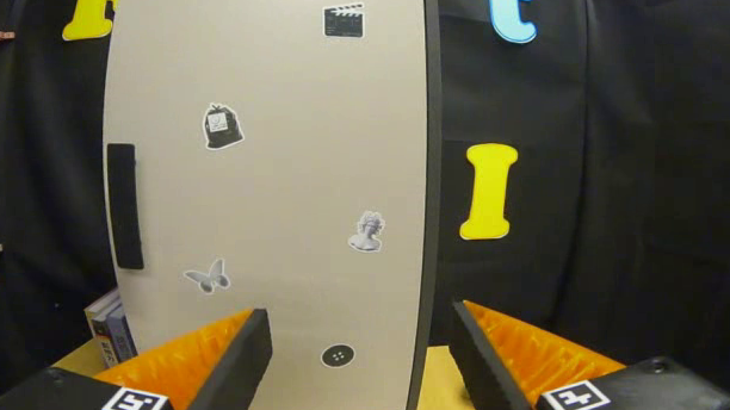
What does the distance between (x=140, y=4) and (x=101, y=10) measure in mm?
250

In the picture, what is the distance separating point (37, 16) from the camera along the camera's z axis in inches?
8.36

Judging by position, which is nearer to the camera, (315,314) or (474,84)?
(315,314)

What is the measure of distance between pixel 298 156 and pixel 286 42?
3.5 cm

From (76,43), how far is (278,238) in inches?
11.90

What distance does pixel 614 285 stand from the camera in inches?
9.32

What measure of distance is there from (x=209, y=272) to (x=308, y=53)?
2.88 inches

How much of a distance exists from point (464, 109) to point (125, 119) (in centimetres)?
22.0

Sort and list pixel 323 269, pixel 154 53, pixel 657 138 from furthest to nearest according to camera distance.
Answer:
pixel 657 138 → pixel 323 269 → pixel 154 53

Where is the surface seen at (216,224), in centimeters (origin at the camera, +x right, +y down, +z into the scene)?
(-3.9, 0.7, 9.7)

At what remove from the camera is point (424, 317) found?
11.8 centimetres

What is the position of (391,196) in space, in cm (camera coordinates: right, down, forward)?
(0.7, -0.3, 10.6)

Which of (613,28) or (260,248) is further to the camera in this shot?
(613,28)

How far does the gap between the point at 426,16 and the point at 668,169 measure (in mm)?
204

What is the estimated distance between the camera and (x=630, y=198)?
8.85 inches

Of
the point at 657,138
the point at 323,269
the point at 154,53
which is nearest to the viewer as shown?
the point at 154,53

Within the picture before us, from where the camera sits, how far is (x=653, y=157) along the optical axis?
202 mm

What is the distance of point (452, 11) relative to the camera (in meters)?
0.234

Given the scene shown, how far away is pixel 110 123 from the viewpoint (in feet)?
0.274

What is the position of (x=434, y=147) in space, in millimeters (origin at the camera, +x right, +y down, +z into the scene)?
(20, -18, 106)

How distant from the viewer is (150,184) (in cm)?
9.0

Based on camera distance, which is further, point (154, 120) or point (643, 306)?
point (643, 306)

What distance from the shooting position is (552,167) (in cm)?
26.8
